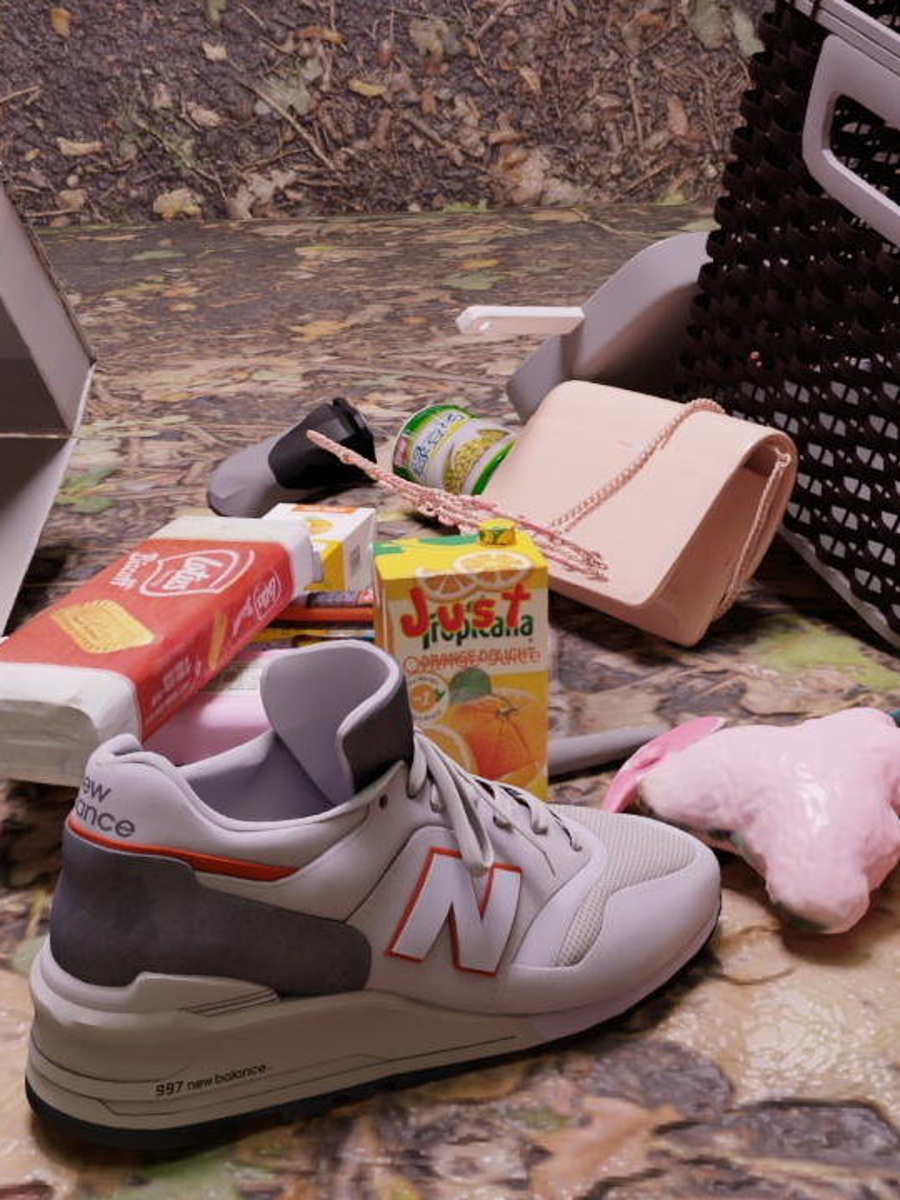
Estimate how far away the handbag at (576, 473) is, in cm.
75.1
